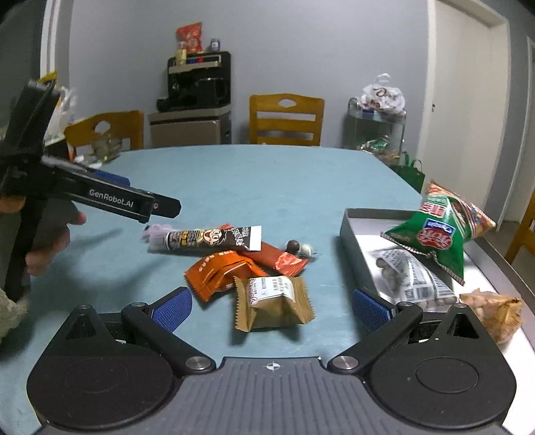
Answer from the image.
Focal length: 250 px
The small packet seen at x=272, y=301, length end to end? It's 5.8 cm long.
